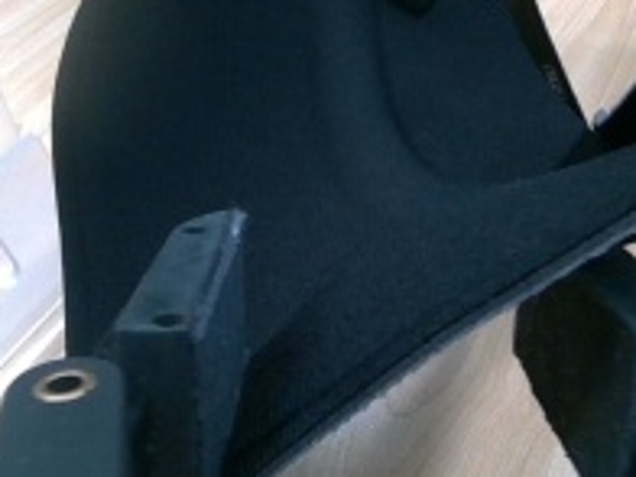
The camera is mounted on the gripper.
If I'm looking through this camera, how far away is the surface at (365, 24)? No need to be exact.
I'd estimate 169 mm.

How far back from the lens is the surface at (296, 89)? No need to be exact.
Depth: 171 mm.

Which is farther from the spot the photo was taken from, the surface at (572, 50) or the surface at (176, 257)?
The farther one is the surface at (572, 50).

